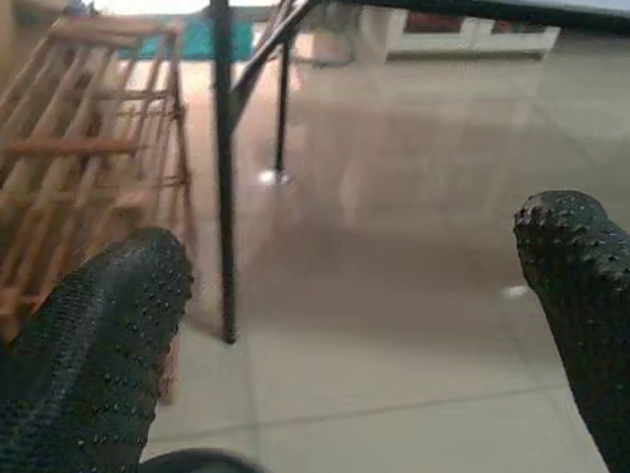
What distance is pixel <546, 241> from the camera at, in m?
It's roughly 0.095 metres from the lens.
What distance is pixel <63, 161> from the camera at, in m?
It's roughly 0.684 metres from the lens.
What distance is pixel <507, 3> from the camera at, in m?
It's roughly 0.556 metres from the lens.
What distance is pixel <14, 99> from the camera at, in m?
It's roughly 0.801 metres from the lens.
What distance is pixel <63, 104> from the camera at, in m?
It's roughly 0.816 metres from the lens.
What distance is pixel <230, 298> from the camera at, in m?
It's roughly 0.947 metres from the lens.
